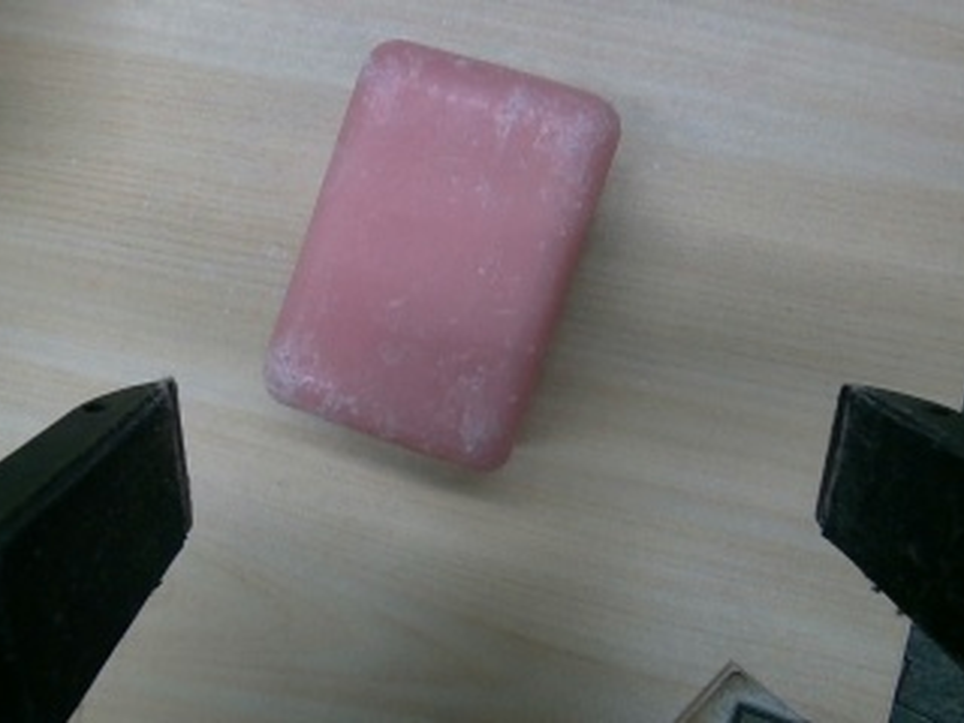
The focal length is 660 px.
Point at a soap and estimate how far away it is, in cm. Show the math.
Pixel: (447, 251)
Endpoints: (379, 435), (502, 66)
Span in pixels = √((502 - 379)² + (435 - 66)²) = 389 px
Physical span ≈ 7.6 cm
Distance from the camera = focal length · physical span / span in pixels = 660 · 7.6 / 389 = 12.9 cm
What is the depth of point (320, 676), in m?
0.161
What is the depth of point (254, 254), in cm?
16.1
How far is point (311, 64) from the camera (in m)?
0.158
